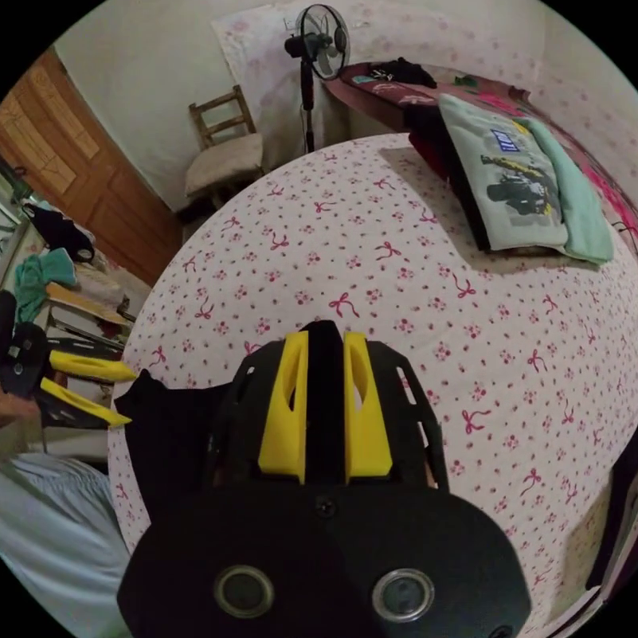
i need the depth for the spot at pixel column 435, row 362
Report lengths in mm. About 196 millimetres.
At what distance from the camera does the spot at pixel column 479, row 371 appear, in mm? About 184 millimetres.
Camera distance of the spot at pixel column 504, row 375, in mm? About 177 millimetres.
